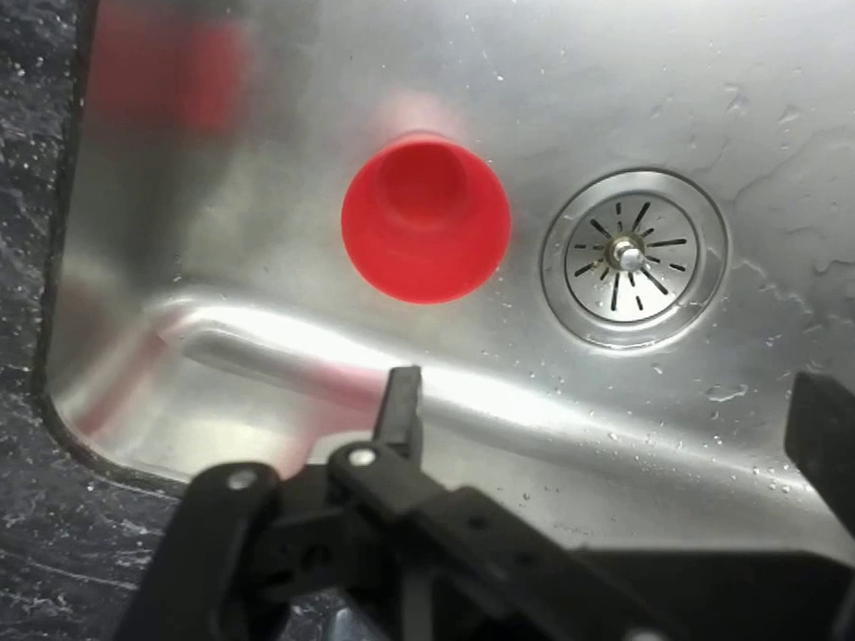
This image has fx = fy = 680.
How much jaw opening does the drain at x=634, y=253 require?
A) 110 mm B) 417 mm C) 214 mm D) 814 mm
A) 110 mm
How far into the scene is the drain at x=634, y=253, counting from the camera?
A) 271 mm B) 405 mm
B) 405 mm
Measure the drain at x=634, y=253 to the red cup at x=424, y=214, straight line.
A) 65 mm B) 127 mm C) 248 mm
B) 127 mm
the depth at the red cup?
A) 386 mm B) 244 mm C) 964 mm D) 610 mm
A) 386 mm
